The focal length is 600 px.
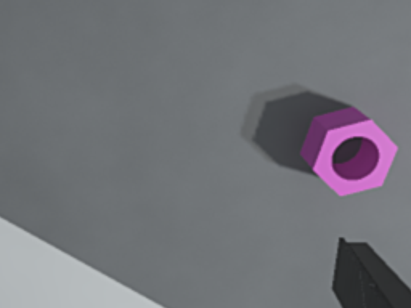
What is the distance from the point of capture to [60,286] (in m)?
0.299

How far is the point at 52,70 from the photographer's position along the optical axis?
0.823 feet

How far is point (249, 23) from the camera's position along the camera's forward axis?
25.9 cm

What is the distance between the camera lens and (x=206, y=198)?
0.290m

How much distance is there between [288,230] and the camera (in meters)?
0.305

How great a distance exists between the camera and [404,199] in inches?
12.19
